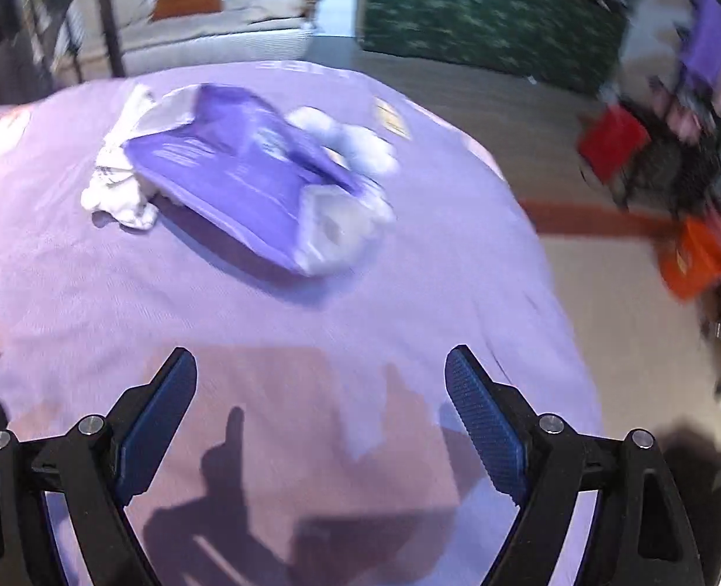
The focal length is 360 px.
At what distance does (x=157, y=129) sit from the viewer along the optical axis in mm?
195

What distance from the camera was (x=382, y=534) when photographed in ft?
0.405

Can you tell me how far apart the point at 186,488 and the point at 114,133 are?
0.301m

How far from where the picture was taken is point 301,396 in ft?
0.525

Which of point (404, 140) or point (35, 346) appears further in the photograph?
point (404, 140)

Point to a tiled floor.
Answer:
(643, 318)

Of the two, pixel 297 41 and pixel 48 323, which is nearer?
pixel 48 323

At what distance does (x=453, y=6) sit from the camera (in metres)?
1.505

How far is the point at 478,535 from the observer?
0.121 meters

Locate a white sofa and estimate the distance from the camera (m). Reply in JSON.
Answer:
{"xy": [216, 21], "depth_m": 1.006}

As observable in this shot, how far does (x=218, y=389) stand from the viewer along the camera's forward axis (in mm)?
157

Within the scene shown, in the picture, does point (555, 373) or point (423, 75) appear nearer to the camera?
point (555, 373)

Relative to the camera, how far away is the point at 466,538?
12.1 cm

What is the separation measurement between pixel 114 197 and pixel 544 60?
8.226 ft

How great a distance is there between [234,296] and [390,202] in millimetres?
124

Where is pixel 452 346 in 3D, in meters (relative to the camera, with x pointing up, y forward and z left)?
(-0.028, 0.180, -0.047)

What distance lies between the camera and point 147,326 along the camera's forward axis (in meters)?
0.171

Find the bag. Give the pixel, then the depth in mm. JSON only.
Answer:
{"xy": [234, 166], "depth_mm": 195}

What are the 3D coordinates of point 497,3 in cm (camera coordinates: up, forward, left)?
(162.9, 147.2, -86.2)

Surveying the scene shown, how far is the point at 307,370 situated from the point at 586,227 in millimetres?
1367
